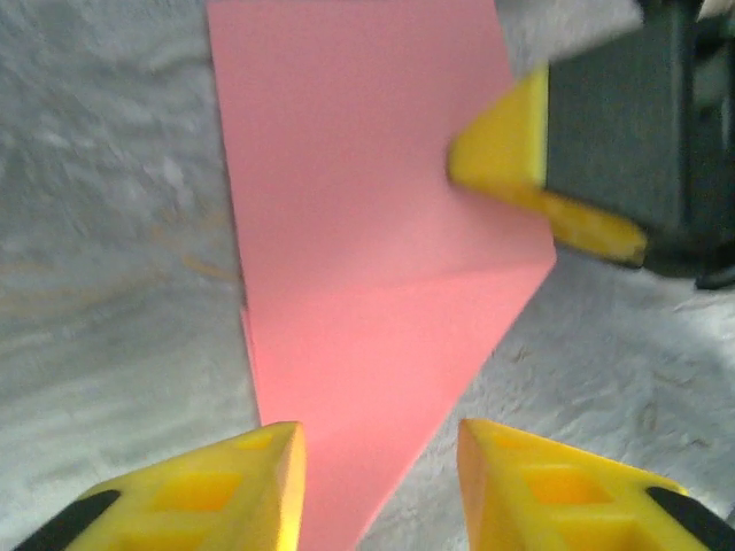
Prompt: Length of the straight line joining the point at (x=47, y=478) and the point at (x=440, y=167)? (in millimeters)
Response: 146 mm.

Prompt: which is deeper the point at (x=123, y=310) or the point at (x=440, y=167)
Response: The point at (x=440, y=167).

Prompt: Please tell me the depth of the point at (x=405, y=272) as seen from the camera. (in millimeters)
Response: 146 mm.

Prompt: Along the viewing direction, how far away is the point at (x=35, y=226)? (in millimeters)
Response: 122 mm.

